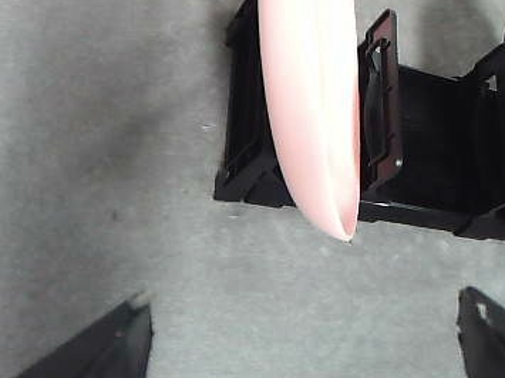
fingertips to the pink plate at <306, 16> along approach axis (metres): 0.15
